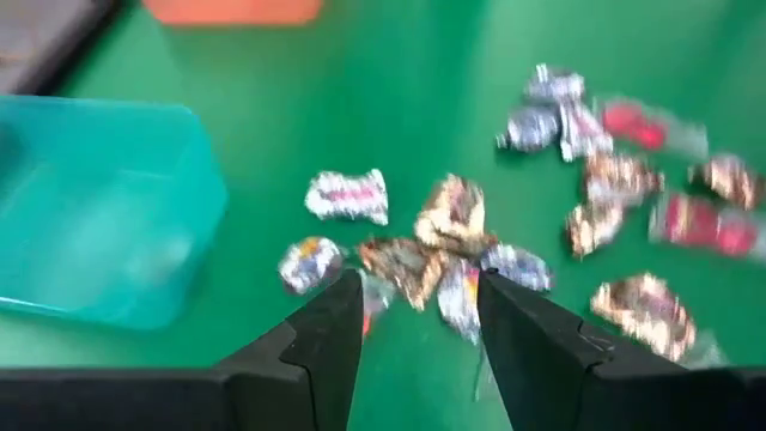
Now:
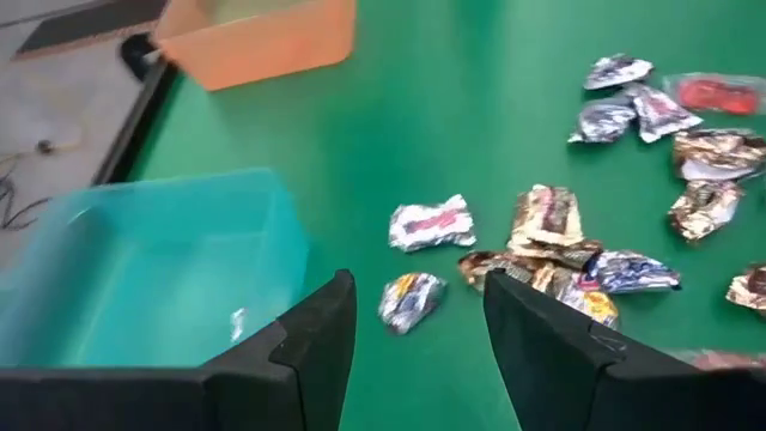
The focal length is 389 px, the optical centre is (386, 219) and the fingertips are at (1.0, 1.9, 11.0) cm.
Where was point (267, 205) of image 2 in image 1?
[183, 147]
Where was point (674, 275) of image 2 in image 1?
[551, 276]
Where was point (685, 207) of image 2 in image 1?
[578, 217]
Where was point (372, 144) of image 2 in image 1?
[312, 108]
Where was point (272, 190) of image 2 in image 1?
[191, 133]
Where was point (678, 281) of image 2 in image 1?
[553, 282]
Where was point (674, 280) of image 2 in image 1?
[549, 280]
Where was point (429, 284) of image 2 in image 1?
[330, 251]
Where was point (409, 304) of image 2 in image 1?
[308, 267]
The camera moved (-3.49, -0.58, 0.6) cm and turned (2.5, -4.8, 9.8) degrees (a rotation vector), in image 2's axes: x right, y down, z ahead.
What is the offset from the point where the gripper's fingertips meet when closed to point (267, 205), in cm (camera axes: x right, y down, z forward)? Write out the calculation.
Same point in image 1: (183, 147)
Lens distortion: small
With the camera's turn undone = (183, 147) rotated by (-2.5, 4.8, -9.8) degrees = (216, 198)
Shift in x = 216 - 267 = -51 px
Pixels from centre = 216 - 386 = -170 px
Depth = (focal length * move right - pixels from centre * move ahead) / shift = (389 * (-3.49) - (-170) * 0.6) / (-51) = (-1357.61 - (-102)) / (-51) = -1255.61 / (-51) = 24.6 cm
Right of the camera = (x - centre x) * depth / focal length = (267 - 386) * 24.6 / 389 = -7.5 cm
Down from the camera = (y - centre y) * depth / focal length = (205 - 219) * 24.6 / 389 = -0.9 cm
Offset = (right, down, depth) - fingertips = (-7.5, -0.9, 24.6) - (1.0, 1.9, 11.0) = (-8.5, -2.8, 13.6) cm
Between the fingers? no
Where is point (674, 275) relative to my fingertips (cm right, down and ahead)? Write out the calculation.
Same point in image 1: (551, 276)
Lens distortion: small
With the camera's turn undone = (551, 276) rotated by (-2.5, 4.8, -9.8) degrees = (601, 263)
Shift in x = 601 - 674 = -73 px
Pixels from centre = 601 - 386 = 215 px
Depth = (focal length * move right - pixels from centre * move ahead) / shift = (389 * (-3.49) - 215 * 0.6) / (-73) = (-1357.61 - 129) / (-73) = -1486.61 / (-73) = 20.4 cm
Right of the camera ~ 15.3 cm
Down from the camera ~ 3.0 cm
Offset = (right, down, depth) - fingertips = (15.3, 3.0, 20.4) - (1.0, 1.9, 11.0) = (14.3, 1.1, 9.4) cm
Between the fingers? no
